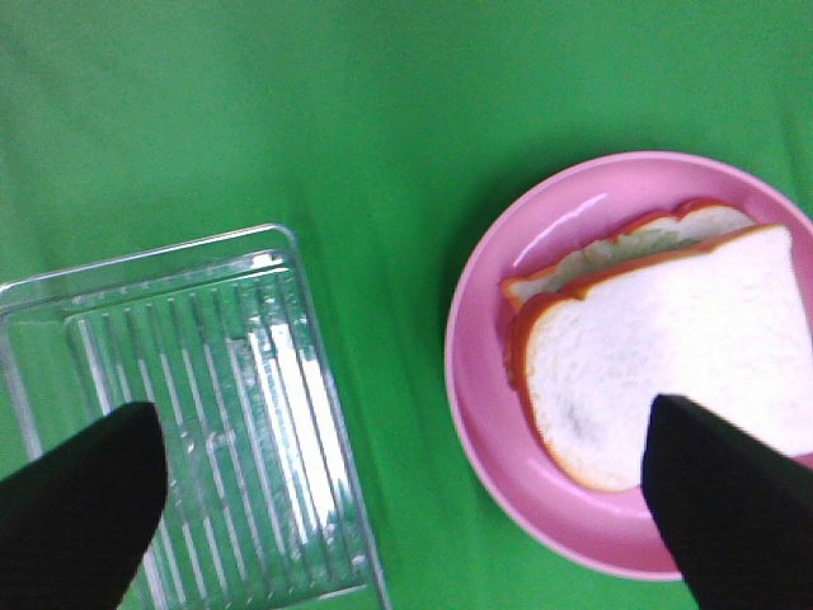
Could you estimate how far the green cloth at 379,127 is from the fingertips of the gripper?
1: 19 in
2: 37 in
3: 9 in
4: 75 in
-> 3
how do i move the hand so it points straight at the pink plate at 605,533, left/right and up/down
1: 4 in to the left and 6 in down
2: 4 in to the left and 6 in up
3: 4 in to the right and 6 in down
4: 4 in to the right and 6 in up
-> 3
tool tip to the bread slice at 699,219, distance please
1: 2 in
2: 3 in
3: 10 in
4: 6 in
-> 3
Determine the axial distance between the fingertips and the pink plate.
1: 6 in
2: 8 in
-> 1
